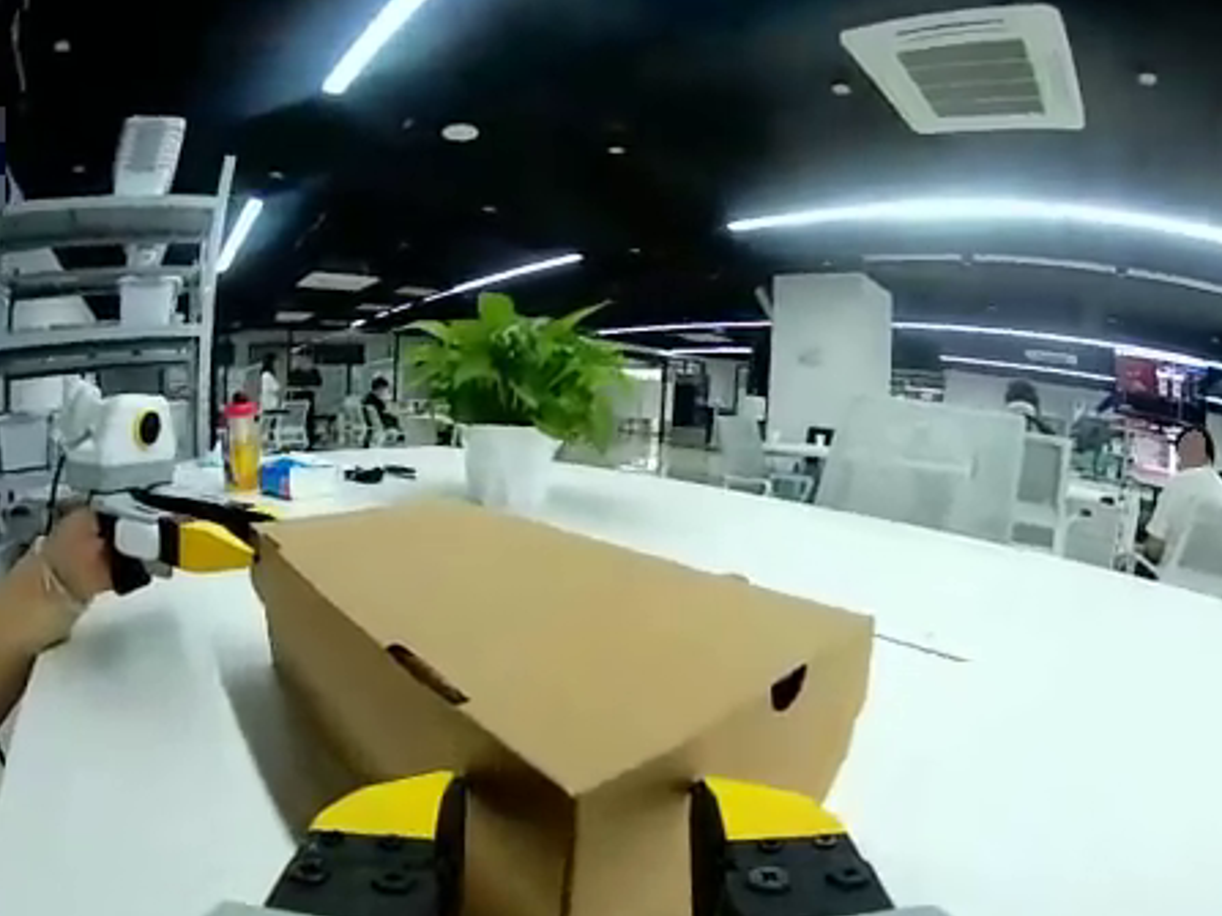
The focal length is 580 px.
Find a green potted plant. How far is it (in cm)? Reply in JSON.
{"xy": [528, 386], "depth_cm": 82.6}
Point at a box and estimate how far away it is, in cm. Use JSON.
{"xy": [578, 674], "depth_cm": 14.6}
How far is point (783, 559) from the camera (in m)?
0.660
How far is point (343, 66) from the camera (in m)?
1.963
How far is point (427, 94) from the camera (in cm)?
245.0
